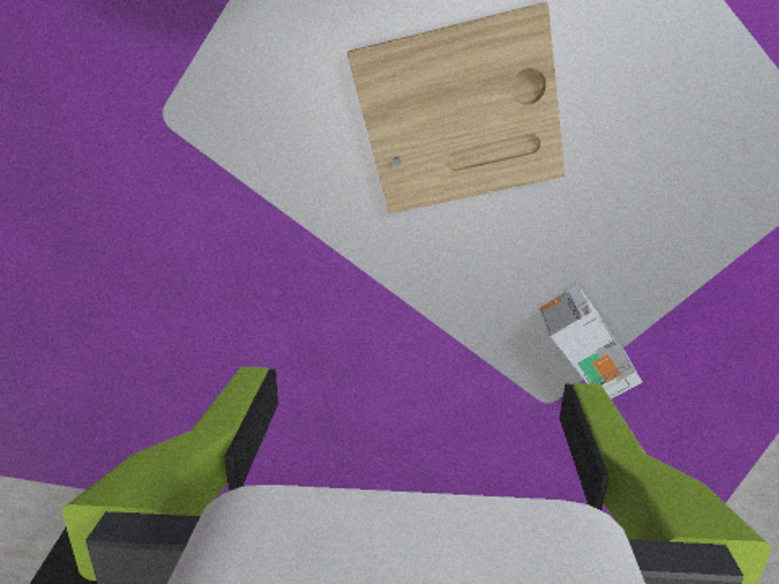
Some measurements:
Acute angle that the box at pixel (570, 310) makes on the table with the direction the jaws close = 51 deg
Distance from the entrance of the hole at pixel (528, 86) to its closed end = 0.4 in
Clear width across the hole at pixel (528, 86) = 1.0 in
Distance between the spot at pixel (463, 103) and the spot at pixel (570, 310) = 7.8 in
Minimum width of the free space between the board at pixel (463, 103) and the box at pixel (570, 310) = 4.3 in
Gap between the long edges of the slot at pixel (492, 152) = 0.6 in
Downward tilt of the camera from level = 61 deg
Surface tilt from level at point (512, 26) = 0 deg
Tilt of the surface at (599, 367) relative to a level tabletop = 0 deg
